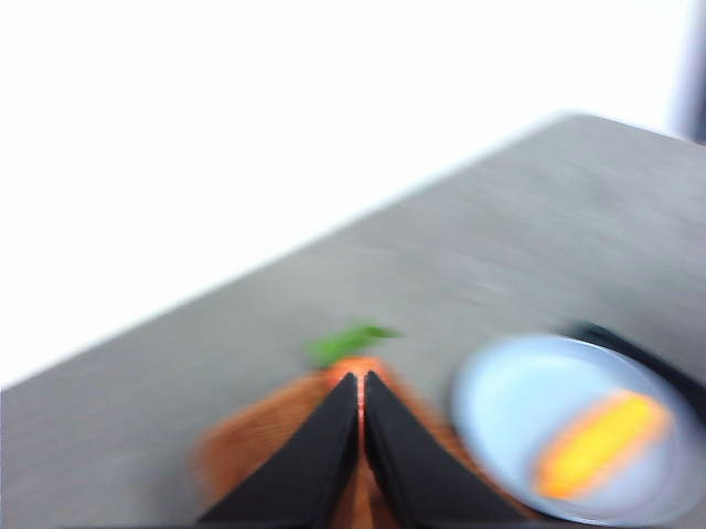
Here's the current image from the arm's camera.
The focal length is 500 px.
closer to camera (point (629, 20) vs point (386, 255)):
point (386, 255)
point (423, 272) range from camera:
72 centimetres
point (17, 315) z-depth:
60 centimetres
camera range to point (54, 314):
62 centimetres
